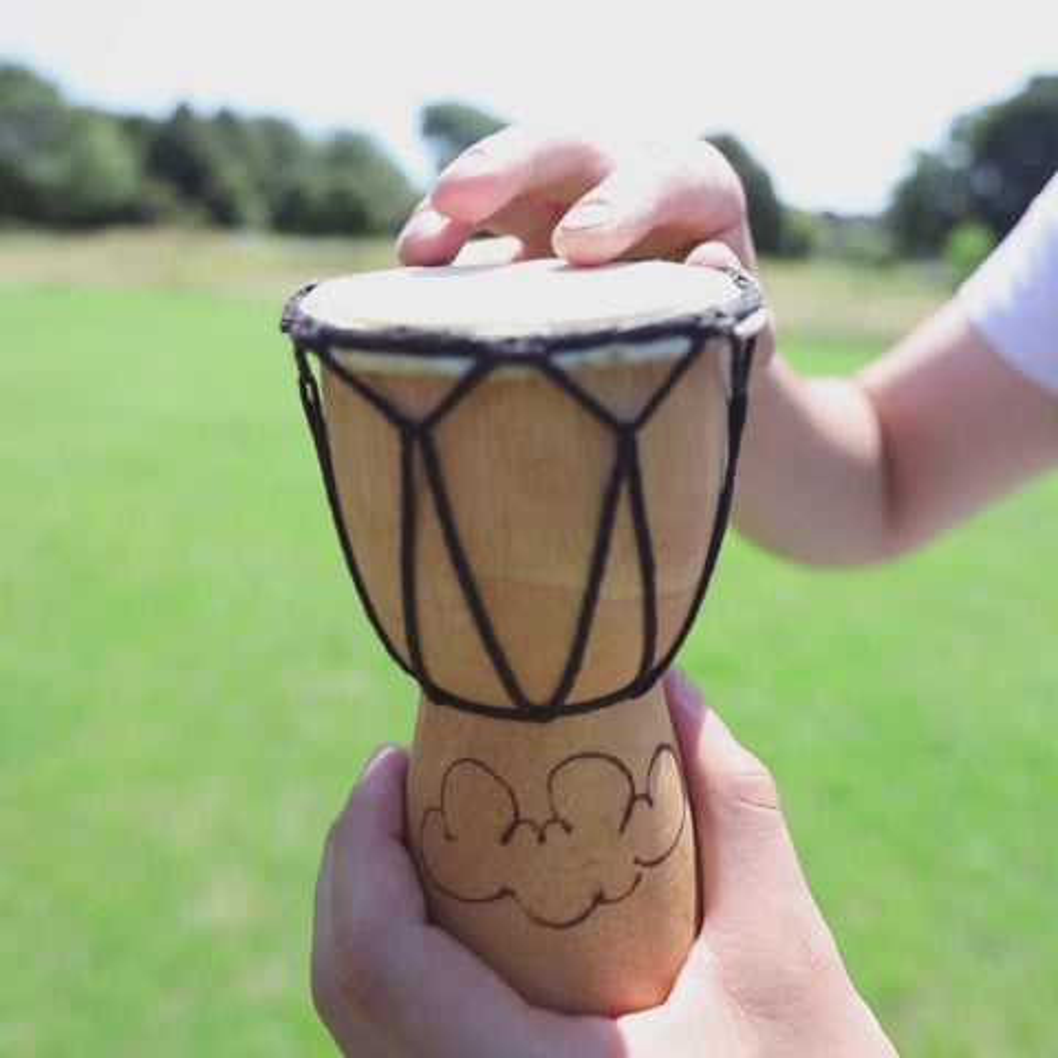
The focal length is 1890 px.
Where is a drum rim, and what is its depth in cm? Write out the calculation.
Location: (523, 344)
Edges: (294, 340), (765, 318)
Size in pixels = √((765 − 294)² + (340 − 318)²) = 472 px
Actual size ≈ 11.3 cm
Distance from the camera = focal length × actual size / size in pixels = 1890 × 11.3 / 472 = 45.2 cm
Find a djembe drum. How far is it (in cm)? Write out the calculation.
Location: (541, 585)
Edges: (508, 267), (574, 1008)
Size in pixels = √((574 − 508)² + (1008 − 267)²) = 744 px
Actual size ≈ 18.9 cm
Distance from the camera = focal length × actual size / size in pixels = 1890 × 18.9 / 744 = 48.0 cm
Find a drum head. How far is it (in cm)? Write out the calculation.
Location: (516, 307)
Edges: (283, 320), (759, 298)
Size in pixels = √((759 − 283)² + (320 − 298)²) = 477 px
Actual size ≈ 11.7 cm
Distance from the camera = focal length × actual size / size in pixels = 1890 × 11.7 / 477 = 46.4 cm
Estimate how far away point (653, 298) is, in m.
0.461
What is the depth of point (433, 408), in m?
0.457
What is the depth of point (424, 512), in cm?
47.1
